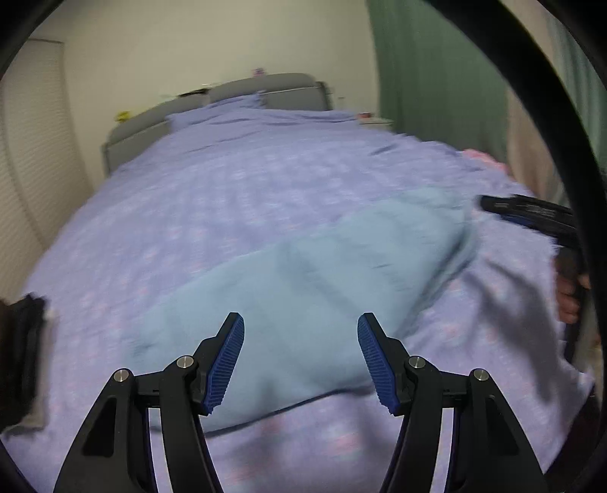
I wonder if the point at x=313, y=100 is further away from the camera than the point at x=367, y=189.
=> yes
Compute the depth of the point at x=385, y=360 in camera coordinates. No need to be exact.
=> approx. 3 inches
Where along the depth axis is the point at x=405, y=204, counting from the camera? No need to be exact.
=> approx. 11 inches
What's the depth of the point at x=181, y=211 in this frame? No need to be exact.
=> approx. 17 inches
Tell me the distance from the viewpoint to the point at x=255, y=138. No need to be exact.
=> approx. 34 inches
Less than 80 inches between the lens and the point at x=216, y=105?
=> yes
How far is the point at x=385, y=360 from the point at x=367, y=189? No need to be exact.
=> approx. 17 inches
